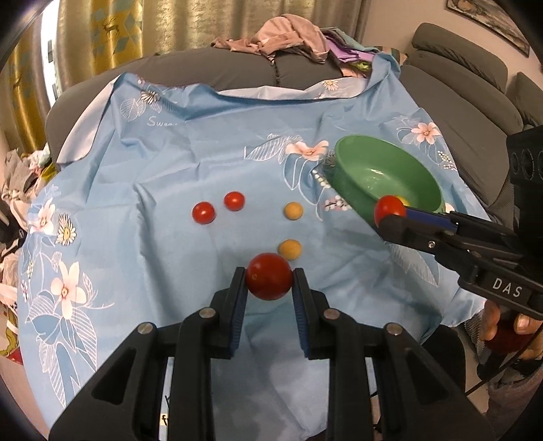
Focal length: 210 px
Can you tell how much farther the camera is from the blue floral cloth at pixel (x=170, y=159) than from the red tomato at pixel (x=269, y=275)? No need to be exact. roughly 22 cm
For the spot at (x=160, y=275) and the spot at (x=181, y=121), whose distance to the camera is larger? the spot at (x=181, y=121)
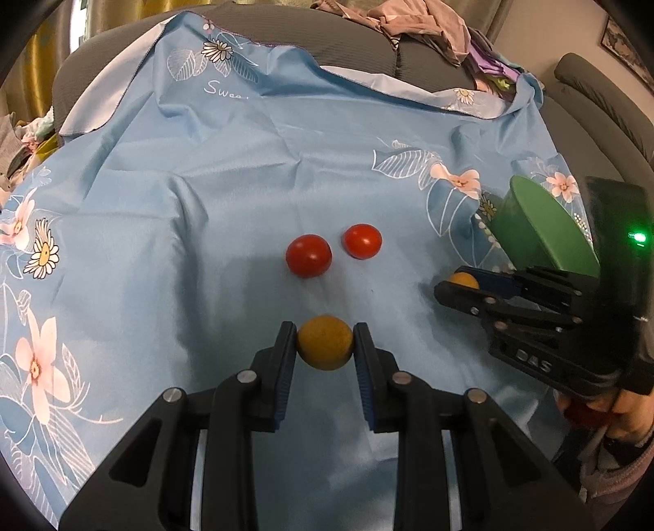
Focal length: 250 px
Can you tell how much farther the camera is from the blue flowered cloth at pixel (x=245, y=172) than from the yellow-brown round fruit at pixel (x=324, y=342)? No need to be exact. roughly 9 cm
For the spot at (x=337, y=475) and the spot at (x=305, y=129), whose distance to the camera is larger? the spot at (x=305, y=129)
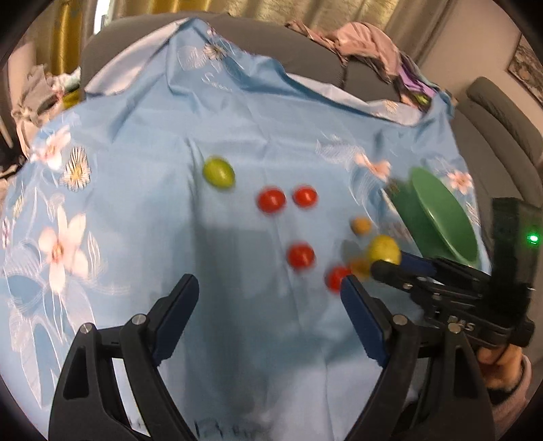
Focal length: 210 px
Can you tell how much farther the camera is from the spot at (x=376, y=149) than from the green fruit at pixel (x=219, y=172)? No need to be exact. roughly 21 cm
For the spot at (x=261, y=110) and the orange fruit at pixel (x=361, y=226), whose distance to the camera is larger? the spot at (x=261, y=110)
